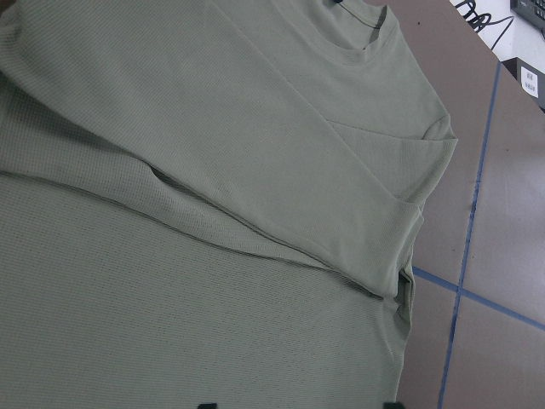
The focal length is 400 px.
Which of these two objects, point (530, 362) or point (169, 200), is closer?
point (169, 200)

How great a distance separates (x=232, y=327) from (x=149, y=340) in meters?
0.076

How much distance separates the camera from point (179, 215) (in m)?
0.325

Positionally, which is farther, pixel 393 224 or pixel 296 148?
pixel 393 224

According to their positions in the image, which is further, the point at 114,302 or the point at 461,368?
the point at 461,368

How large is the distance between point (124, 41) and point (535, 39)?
108.7cm

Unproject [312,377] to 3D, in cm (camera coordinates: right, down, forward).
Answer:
(4.1, 17.8, 41.3)

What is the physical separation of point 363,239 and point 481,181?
295 mm

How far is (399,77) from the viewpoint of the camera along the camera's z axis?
51.4 centimetres

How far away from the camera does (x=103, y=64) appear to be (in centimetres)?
29.8

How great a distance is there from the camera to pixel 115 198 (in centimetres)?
30.0

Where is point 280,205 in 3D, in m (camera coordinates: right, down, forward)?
(0.008, -0.001, 0.390)

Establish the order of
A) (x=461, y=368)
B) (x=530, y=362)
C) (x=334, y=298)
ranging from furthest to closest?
(x=530, y=362) > (x=461, y=368) > (x=334, y=298)

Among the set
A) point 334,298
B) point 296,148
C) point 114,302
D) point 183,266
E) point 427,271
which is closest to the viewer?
point 114,302

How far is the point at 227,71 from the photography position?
363 millimetres

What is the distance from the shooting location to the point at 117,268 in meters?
0.302

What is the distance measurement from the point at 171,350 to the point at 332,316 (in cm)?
18.2

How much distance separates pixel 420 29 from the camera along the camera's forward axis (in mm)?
545

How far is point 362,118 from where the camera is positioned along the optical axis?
0.470 metres

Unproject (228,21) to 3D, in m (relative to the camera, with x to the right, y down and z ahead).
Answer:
(-0.041, -0.171, 0.365)

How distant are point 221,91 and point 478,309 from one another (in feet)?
1.700

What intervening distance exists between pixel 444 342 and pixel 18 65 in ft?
1.909

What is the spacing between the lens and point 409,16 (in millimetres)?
530
